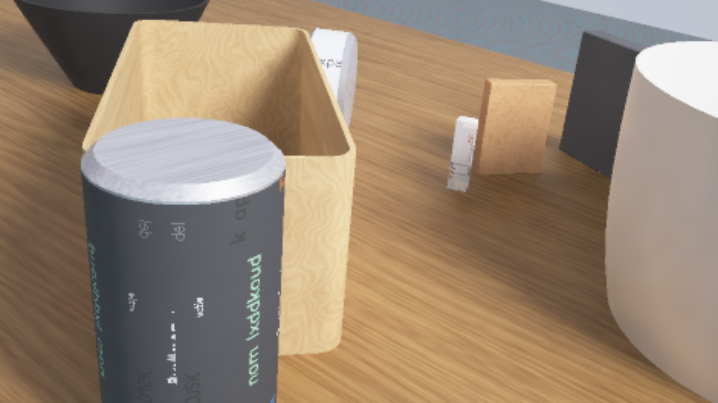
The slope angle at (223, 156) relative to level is 0 deg.
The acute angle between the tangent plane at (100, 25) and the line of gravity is 27 deg.
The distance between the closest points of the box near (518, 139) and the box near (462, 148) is 27 millimetres.
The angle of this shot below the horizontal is 26 deg.
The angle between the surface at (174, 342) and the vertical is 0 deg.
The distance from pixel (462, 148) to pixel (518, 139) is 62 millimetres.
